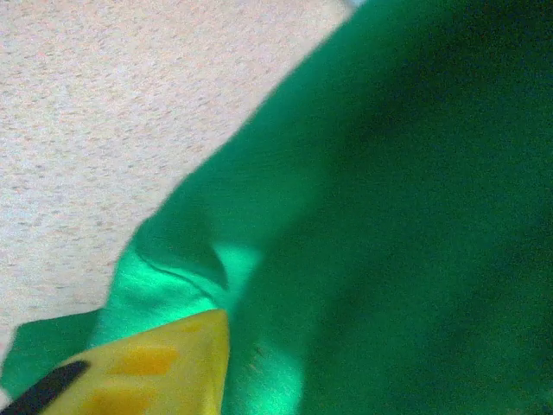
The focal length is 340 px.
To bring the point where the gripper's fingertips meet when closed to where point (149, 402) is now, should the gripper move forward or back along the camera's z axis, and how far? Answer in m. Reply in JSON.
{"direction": "back", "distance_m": 0.036}

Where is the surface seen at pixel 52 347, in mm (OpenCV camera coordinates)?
(-152, 95, 225)

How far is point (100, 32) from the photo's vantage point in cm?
39.8

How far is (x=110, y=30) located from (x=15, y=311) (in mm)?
329

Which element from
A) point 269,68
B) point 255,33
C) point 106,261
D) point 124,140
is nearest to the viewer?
point 106,261

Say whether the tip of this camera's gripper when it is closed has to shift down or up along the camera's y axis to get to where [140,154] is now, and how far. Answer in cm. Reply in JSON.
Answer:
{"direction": "up", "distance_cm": 8.5}

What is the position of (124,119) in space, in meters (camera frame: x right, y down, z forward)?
(-0.155, -0.089, 0.342)

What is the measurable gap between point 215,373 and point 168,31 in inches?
17.28

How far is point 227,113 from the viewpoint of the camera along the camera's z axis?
0.365 m

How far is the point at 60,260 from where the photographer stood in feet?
0.881

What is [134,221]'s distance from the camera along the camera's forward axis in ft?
0.961

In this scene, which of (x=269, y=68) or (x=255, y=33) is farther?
(x=255, y=33)

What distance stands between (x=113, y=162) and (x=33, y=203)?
2.92 inches

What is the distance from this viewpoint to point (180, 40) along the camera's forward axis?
41.0 centimetres

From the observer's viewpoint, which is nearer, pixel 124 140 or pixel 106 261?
pixel 106 261

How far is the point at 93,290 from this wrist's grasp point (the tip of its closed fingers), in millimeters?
224

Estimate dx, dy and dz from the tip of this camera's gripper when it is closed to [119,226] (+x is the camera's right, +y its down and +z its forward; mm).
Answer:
(-136, -17, 196)

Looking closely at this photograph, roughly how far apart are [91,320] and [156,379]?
223 mm

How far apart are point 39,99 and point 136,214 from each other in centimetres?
17.2

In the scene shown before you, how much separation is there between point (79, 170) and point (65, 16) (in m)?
0.230

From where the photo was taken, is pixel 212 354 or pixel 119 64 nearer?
pixel 212 354

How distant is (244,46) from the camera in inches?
16.53

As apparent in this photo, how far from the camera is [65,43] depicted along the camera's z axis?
382mm

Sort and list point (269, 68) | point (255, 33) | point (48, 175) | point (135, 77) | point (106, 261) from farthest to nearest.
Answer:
point (255, 33)
point (269, 68)
point (135, 77)
point (48, 175)
point (106, 261)

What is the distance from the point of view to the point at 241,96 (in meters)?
0.379

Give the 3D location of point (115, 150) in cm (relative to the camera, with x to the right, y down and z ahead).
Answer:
(-15.6, -5.5, 32.4)

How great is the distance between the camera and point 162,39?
0.407 m
